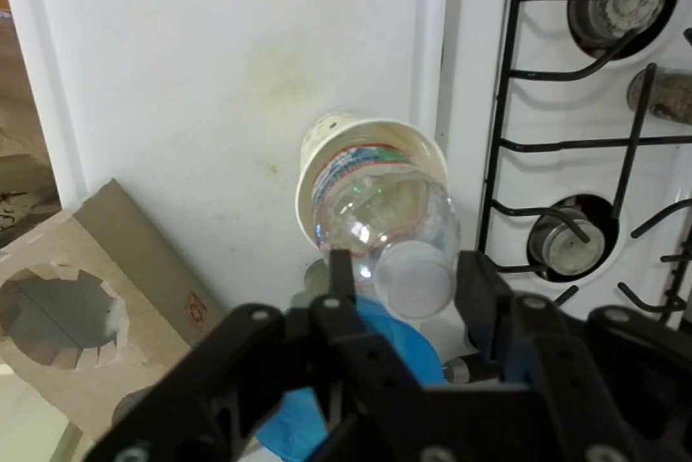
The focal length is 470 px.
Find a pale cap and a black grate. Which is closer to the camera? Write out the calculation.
Pale cap: pixel (415, 281), depth ≈ 16.5 cm
Black grate: pixel (571, 143), depth ≈ 39.7 cm
Depths: 16.5 < 39.7
Closer to the camera: pale cap
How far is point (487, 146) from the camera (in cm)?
41.7
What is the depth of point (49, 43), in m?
0.307
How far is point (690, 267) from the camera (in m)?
0.486
